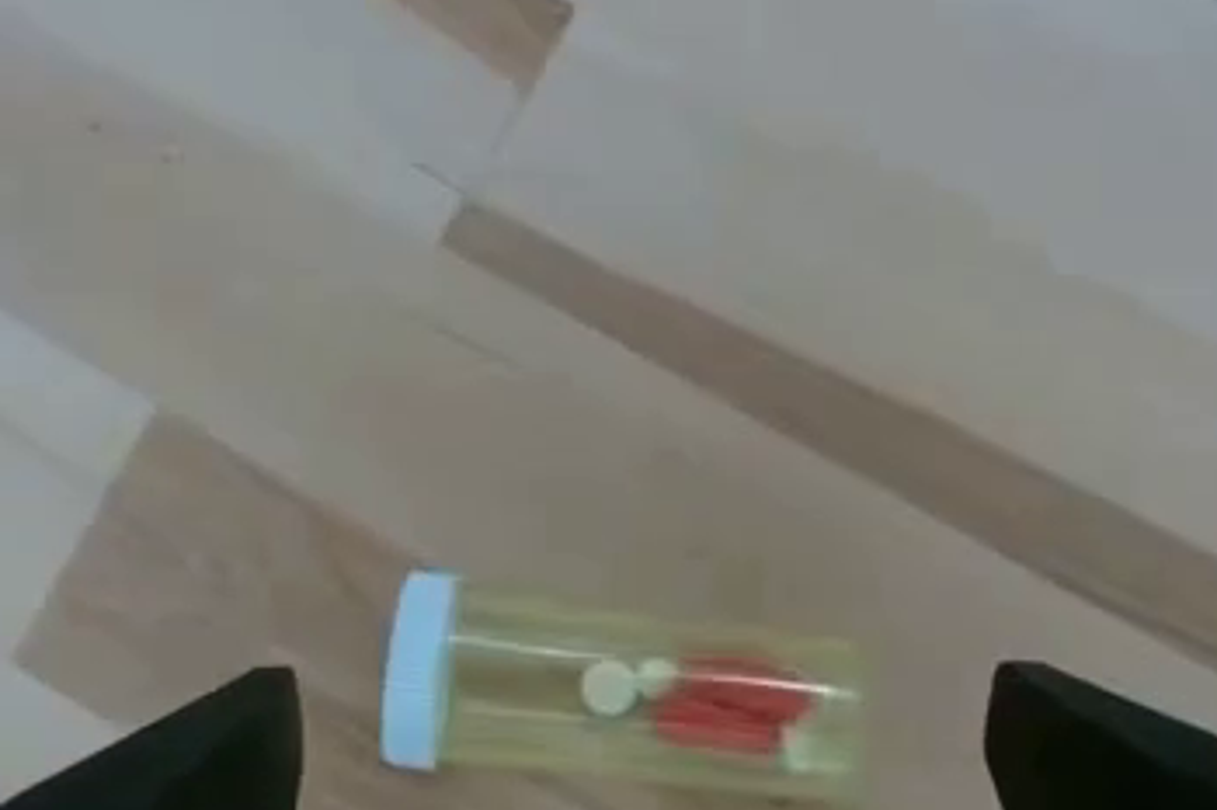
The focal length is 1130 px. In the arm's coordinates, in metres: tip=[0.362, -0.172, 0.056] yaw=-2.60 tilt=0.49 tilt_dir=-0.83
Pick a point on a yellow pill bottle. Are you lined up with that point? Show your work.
Yellow pill bottle: pixel (620, 693)
Going straight down, the gripper lands at: (667, 703)
Offset right in the picture ≈ -0.007 m
Offset up in the picture ≈ 0.002 m
Picture right, in the arm's axes = (cos(yaw), sin(yaw)) = (cos(-2.60), sin(-2.60)) = (-0.857, -0.516)
Picture up, in the arm's axes = (-sin(yaw), cos(yaw)) = (0.516, -0.857)
Move = offset right · picture right + offset up · picture up = -0.007 · (-0.857, -0.516) + 0.002 · (0.516, -0.857) = (0.007, 0.002) m
Goal = tip + move = (0.362, -0.172) + (0.007, 0.002) = (0.369, -0.170) m
Length of the move = √(0.007² + 0.002²) = 0.007 m
Lined up (within 0.02 m)? 0.007 < 0.02, so yes
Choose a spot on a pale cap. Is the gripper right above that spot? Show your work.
Pale cap: pixel (422, 669)
Going straight down, the gripper lands at: (667, 703)
Offset right in the picture ≈ -0.032 m
Offset up in the picture ≈ 0.005 m
Picture right, in the arm's axes = (cos(yaw), sin(yaw)) = (cos(-2.60), sin(-2.60)) = (-0.857, -0.516)
Picture up, in the arm's axes = (-sin(yaw), cos(yaw)) = (0.516, -0.857)
Move = offset right · picture right + offset up · picture up = -0.032 · (-0.857, -0.516) + 0.005 · (0.516, -0.857) = (0.030, 0.012) m
Goal = tip + move = (0.362, -0.172) + (0.030, 0.012) = (0.392, -0.160) m
Length of the move = √(0.030² + 0.012²) = 0.032 m
Lined up (within 0.02 m)? 0.032 ≥ 0.02, so no
